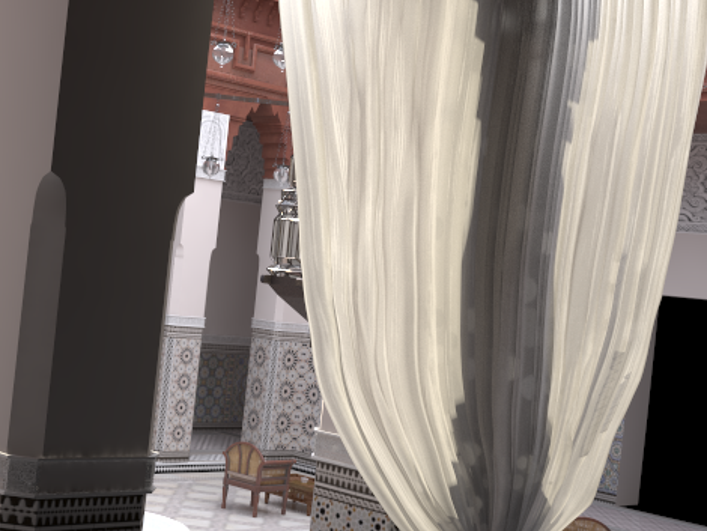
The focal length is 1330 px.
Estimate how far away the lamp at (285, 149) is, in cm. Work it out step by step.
Endpoints: (286, 117), (283, 190)
Physical size: about 31.4 cm
Size in pixels = sqrt((286 - 283)^2 + (190 - 117)^2) = 73 px
Depth = focal length * physical size / size in pixels = 1330 * 31.4 / 73 = 572.1 cm
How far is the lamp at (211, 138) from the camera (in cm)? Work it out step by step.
Endpoints: (215, 106), (209, 179)
Physical size: about 31.9 cm
Size in pixels = sqrt((215 - 209)^2 + (179 - 106)^2) = 73 px
Depth = focal length * physical size / size in pixels = 1330 * 31.9 / 73 = 581.2 cm
